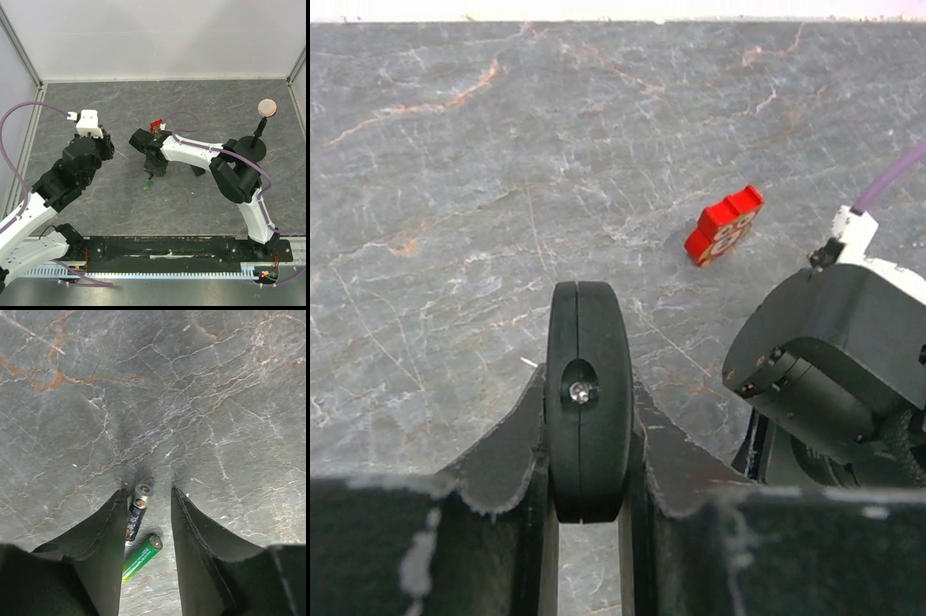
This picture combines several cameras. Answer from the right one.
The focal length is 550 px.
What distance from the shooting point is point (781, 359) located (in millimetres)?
193

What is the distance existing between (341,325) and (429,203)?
0.12 m

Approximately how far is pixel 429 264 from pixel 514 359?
10.7 cm

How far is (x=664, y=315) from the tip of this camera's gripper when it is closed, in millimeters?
301

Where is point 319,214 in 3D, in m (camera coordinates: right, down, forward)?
(-0.247, -0.077, 0.446)

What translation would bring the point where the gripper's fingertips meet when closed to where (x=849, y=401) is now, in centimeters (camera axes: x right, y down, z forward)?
(8.8, 1.3, 4.6)

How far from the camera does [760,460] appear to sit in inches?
12.20

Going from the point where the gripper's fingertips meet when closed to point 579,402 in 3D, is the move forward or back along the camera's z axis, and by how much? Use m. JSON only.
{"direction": "back", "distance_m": 0.067}

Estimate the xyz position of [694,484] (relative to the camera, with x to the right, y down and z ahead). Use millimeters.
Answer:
(11, 25, 79)

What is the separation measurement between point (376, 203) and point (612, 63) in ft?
0.89

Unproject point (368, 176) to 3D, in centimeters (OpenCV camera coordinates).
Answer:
(-21.5, -11.3, 46.7)

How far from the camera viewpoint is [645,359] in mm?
429

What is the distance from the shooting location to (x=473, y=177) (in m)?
0.48

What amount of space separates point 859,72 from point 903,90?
1.94 inches

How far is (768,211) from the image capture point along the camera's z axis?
503 millimetres

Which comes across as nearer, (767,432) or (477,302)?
(767,432)

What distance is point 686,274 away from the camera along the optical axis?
46.5 cm

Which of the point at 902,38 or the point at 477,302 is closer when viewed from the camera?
the point at 477,302

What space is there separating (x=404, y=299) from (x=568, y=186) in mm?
171

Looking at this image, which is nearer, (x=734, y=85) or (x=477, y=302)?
(x=477, y=302)

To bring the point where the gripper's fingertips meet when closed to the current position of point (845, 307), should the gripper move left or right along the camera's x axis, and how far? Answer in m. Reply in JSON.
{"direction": "right", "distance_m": 0.081}

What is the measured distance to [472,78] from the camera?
0.53m

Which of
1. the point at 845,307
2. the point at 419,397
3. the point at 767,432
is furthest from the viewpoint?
the point at 419,397

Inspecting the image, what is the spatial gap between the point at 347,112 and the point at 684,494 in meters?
0.53

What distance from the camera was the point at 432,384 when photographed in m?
0.40

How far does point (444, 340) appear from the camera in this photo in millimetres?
414

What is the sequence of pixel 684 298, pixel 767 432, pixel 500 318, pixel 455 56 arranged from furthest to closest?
1. pixel 455 56
2. pixel 684 298
3. pixel 500 318
4. pixel 767 432
